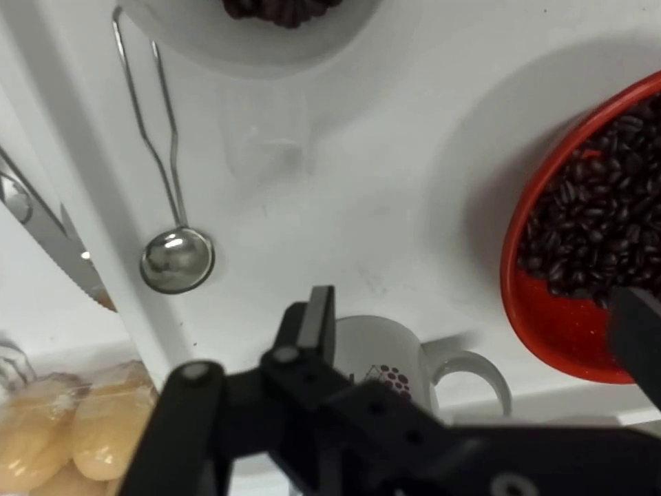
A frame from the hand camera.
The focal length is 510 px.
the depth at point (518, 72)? Roughly 226 millimeters.
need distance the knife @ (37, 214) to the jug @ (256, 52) Roughly 141 millimeters in a straight line.
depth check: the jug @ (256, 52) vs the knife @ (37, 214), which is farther I'd go with the knife.
